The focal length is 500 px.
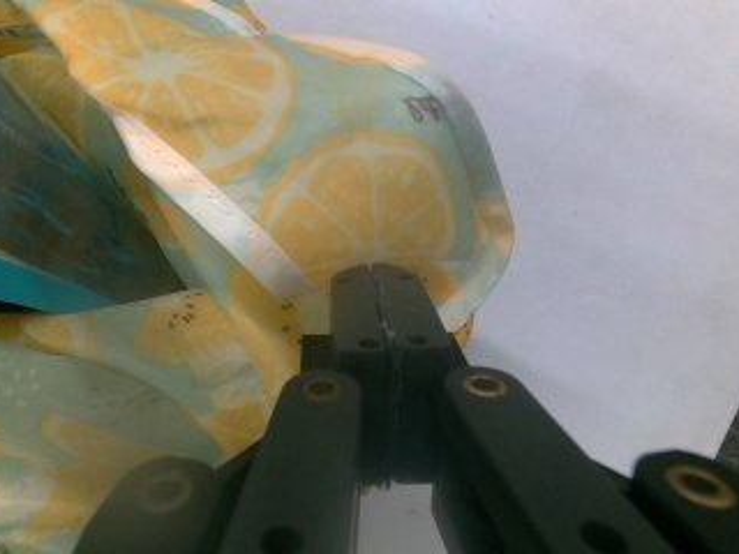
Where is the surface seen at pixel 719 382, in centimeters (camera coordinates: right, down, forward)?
(13.0, 3.9, 19.9)

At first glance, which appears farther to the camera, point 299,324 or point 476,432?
point 299,324

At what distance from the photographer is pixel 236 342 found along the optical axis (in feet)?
0.380

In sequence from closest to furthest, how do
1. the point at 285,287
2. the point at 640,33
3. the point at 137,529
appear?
the point at 137,529, the point at 285,287, the point at 640,33

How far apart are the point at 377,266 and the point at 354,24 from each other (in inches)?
6.74

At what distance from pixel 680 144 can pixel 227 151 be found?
202mm

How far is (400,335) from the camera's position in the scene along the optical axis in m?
0.085

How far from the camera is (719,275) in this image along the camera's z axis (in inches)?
8.28

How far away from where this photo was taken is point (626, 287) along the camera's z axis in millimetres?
209

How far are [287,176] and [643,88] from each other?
0.193 metres

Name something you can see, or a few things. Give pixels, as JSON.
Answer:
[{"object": "cloth", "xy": [363, 195]}]

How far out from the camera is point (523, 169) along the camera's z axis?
0.736 ft

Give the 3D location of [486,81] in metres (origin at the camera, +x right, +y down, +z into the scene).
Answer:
(0.054, -0.091, 0.238)

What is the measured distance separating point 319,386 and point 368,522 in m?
0.131

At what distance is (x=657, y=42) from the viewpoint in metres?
0.242

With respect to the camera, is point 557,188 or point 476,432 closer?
point 476,432

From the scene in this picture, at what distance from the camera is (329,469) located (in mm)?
56

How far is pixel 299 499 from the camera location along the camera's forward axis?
0.051 meters
